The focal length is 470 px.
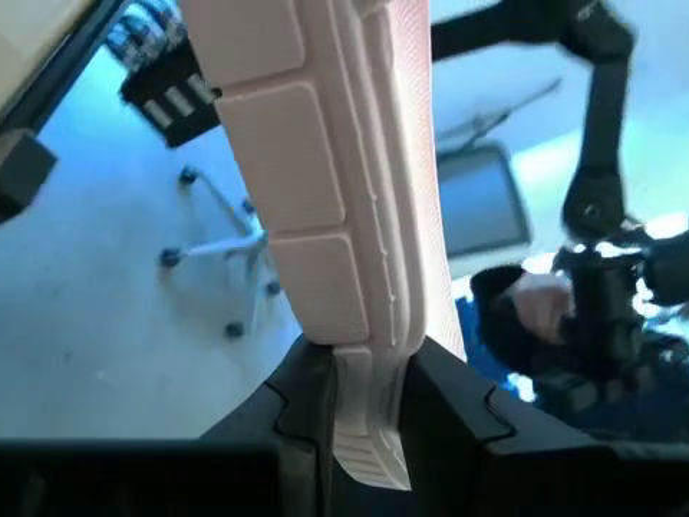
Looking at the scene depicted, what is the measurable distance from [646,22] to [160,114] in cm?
274.3

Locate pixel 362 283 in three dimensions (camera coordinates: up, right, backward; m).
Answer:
(-0.005, 0.003, -0.088)

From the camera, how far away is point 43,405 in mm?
1044

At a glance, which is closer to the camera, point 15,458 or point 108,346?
point 15,458

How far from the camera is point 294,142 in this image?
3.06 inches

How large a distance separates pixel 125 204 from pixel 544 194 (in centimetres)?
269.3

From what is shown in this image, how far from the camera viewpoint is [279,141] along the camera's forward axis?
0.256 ft

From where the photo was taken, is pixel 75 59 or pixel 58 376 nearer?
pixel 75 59

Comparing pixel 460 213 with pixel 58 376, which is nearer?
pixel 58 376

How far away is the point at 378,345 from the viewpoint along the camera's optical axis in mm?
92

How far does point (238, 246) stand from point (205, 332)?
35.5cm

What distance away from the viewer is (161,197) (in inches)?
64.57

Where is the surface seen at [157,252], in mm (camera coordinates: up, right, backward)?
(23, -641, -1540)

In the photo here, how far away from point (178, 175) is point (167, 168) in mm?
62

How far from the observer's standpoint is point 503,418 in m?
0.06

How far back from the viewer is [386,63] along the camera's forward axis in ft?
0.24

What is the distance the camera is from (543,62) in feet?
10.68

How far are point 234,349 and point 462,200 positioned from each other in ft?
3.39

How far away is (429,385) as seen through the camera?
75mm

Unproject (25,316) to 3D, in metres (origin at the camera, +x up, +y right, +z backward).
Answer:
(-0.142, -0.780, -1.066)

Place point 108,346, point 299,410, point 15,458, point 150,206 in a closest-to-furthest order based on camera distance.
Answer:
point 15,458 → point 299,410 → point 108,346 → point 150,206

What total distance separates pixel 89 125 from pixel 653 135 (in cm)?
299.7

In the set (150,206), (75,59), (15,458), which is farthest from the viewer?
(150,206)
